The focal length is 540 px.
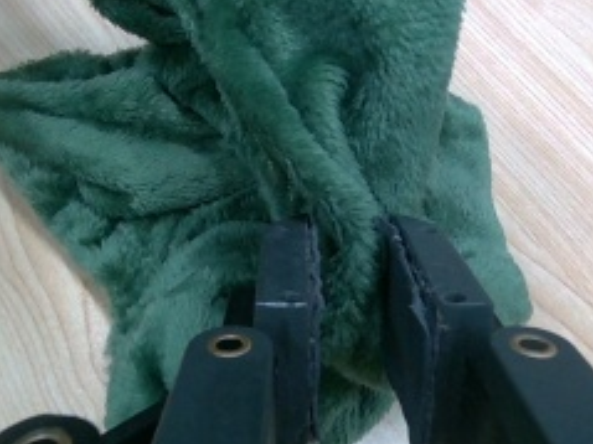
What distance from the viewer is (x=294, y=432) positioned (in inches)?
2.96

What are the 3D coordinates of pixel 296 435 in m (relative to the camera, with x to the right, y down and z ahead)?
(0.000, 0.030, 0.075)

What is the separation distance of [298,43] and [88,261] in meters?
0.093

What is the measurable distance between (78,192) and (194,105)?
0.045 m

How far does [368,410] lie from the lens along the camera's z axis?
0.375 feet

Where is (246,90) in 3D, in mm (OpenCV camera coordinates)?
(-10, -27, 111)

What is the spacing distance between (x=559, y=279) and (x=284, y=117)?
0.425 feet

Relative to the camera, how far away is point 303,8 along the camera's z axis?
114 millimetres

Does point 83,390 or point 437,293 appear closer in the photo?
point 437,293

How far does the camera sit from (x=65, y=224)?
165 millimetres

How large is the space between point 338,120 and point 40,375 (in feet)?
0.358

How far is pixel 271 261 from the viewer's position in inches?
3.40

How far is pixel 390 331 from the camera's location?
9.0 centimetres

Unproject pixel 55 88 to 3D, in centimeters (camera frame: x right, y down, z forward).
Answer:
(-7.4, -4.1, 16.7)

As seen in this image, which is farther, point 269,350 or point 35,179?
point 35,179

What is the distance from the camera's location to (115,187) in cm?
15.6

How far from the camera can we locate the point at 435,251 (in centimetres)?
8.8

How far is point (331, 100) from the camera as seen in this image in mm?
106

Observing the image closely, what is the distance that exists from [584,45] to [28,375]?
258mm

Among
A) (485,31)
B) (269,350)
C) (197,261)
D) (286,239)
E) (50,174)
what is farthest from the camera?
(485,31)

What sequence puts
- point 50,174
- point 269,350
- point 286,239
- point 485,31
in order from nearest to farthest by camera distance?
1. point 269,350
2. point 286,239
3. point 50,174
4. point 485,31

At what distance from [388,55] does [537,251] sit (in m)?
0.115
